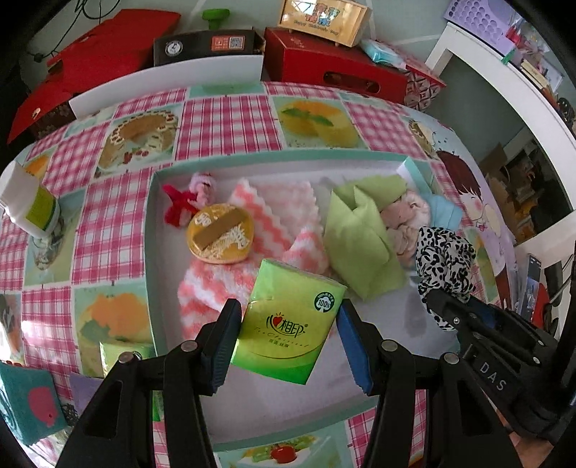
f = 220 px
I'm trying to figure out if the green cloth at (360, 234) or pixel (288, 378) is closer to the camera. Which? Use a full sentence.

When the green cloth at (360, 234) and pixel (288, 378) are compared by distance to the camera, the closer is pixel (288, 378).

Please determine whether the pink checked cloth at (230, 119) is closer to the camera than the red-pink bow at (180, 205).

no

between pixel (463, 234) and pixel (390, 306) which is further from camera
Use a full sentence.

Between pixel (463, 234) and pixel (390, 306), the more distant from the lens is pixel (463, 234).

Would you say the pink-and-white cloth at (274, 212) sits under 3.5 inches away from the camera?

no

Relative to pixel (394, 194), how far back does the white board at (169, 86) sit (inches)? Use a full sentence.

Along the depth axis, the white board at (169, 86) lies beyond pixel (394, 194) by 3.5 inches.

